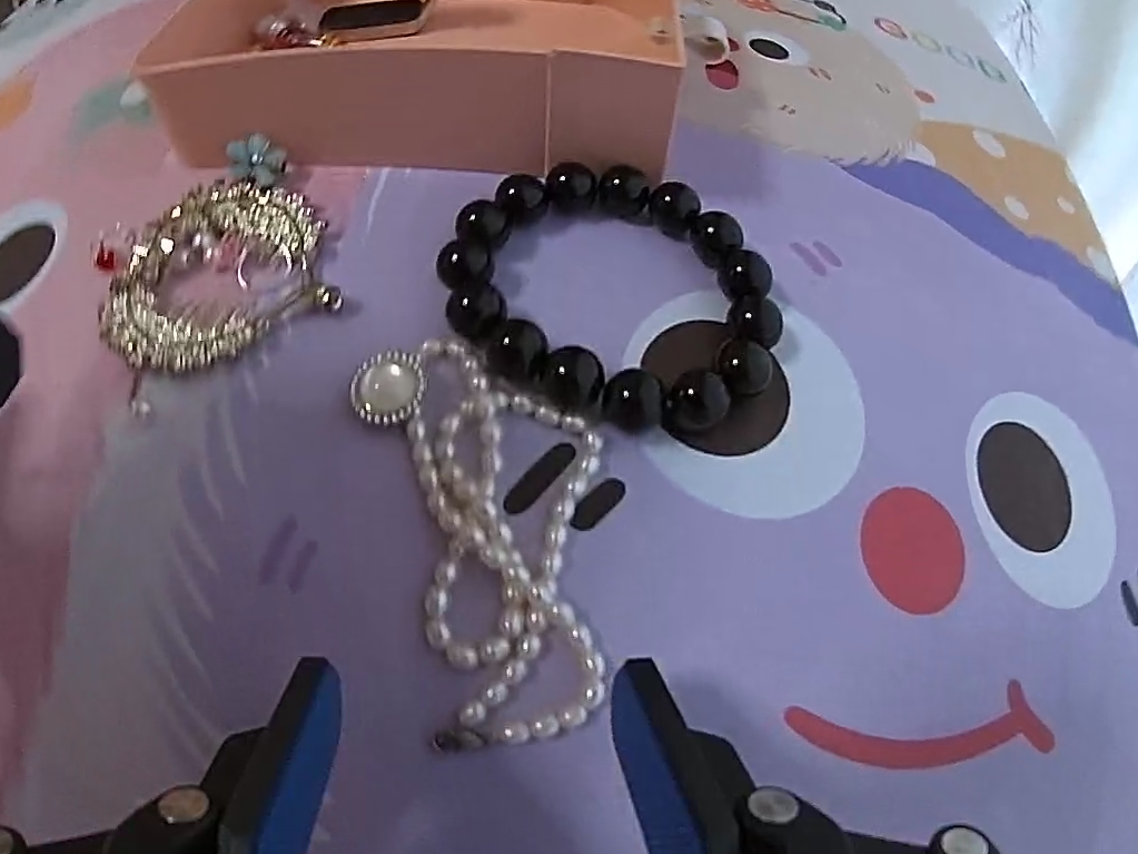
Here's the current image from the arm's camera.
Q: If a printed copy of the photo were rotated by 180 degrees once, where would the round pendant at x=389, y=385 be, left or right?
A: right
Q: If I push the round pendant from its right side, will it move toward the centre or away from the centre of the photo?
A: away from the centre
